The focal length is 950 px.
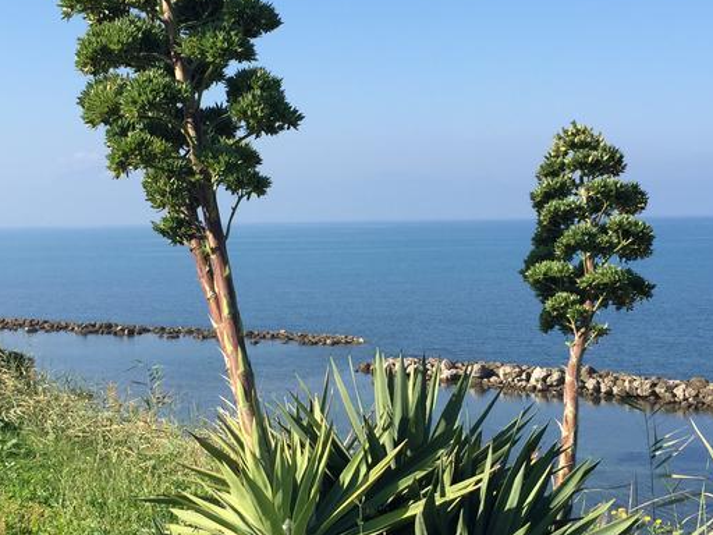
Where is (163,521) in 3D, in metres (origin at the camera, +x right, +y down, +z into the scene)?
(-1.37, 1.80, 6.67)

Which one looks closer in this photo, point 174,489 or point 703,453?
point 174,489

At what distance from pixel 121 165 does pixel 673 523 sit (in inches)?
260

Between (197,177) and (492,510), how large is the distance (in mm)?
5766

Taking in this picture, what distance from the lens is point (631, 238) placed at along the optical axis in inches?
737

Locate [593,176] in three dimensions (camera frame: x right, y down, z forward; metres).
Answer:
(4.64, -1.79, 18.96)

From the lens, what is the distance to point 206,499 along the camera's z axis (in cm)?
626

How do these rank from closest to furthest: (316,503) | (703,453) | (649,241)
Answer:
(316,503)
(649,241)
(703,453)

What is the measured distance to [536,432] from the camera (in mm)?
6085

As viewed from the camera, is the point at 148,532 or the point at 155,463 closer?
the point at 148,532

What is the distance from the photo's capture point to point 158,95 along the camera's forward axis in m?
10.1

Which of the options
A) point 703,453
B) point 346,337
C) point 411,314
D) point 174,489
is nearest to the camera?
point 174,489

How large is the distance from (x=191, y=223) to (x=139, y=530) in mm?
4704

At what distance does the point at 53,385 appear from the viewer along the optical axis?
15.5 m

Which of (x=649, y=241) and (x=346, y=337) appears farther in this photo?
(x=346, y=337)

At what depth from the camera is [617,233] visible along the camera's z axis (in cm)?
1871

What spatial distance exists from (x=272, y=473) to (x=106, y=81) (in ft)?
21.5

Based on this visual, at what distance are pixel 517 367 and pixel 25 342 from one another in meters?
27.0

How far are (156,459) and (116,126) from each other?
3685mm

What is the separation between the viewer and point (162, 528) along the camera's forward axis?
6.14 meters

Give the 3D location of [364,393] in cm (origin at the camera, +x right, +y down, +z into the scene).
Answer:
(20, 374, 2829)

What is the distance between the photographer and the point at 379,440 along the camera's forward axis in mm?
5947

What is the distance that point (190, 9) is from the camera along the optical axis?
35.3ft
